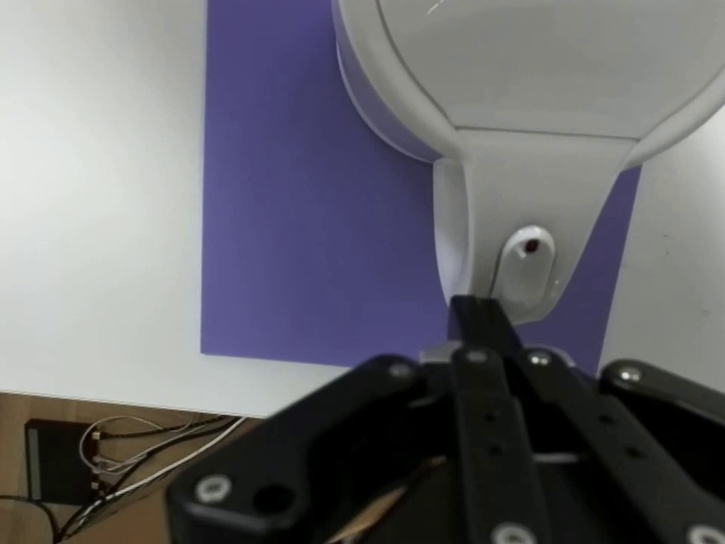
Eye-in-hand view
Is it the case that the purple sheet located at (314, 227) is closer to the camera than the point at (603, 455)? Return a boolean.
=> False
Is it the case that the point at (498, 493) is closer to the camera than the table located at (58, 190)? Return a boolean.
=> True
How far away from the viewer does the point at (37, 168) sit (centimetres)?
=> 32.9 centimetres.
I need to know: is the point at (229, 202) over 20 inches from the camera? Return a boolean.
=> False
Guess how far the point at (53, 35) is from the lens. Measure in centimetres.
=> 31.1 centimetres.
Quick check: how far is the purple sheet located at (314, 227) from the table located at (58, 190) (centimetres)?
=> 15.2 centimetres.
